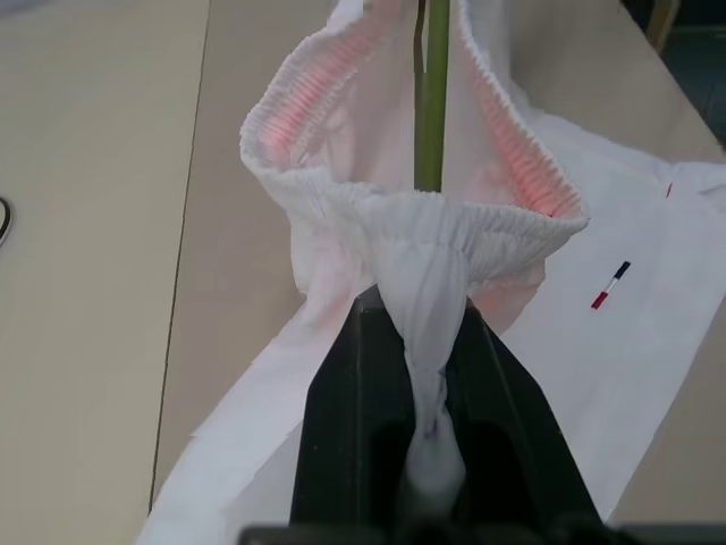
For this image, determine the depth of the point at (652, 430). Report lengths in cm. ~21.3 centimeters.
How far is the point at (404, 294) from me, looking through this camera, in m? ~0.065 meters.
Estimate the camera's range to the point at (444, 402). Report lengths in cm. ~6.2 centimeters.
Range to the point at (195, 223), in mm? ~359 millimeters.
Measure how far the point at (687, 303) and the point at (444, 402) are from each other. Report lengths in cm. ~23.5 centimeters.
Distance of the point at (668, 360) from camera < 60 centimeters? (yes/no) Yes.
